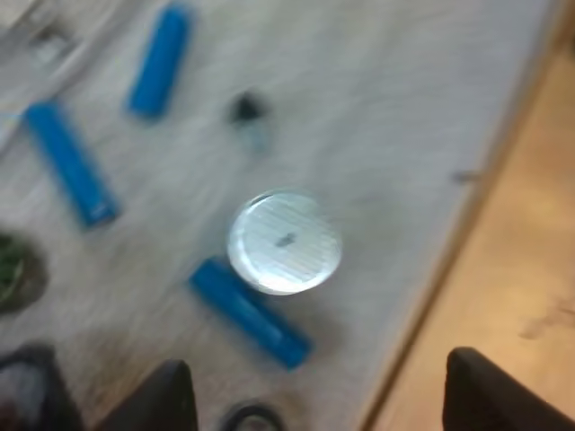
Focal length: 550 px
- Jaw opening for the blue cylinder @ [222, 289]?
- 1.5 centimeters
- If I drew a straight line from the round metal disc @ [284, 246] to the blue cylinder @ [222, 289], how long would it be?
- 3.6 centimeters
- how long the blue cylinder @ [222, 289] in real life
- 6.4 centimeters
